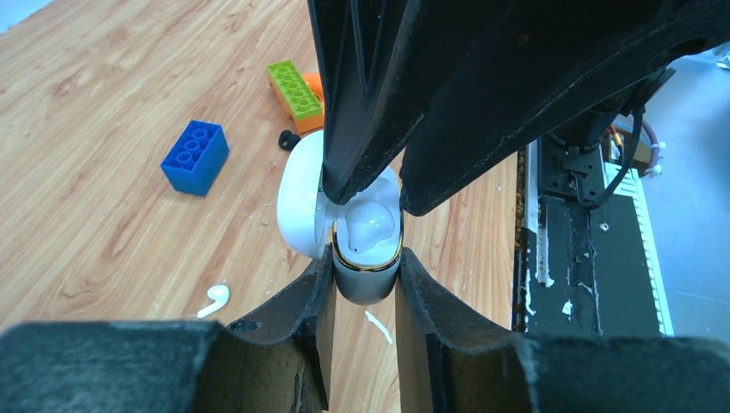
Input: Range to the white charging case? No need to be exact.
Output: 116 mm or so.
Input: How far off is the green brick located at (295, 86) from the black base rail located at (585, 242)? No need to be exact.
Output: 357 mm or so.
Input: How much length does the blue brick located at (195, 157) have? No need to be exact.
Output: Maybe 76 mm.
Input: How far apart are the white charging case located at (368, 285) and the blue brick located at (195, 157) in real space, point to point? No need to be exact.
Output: They're about 304 mm apart.
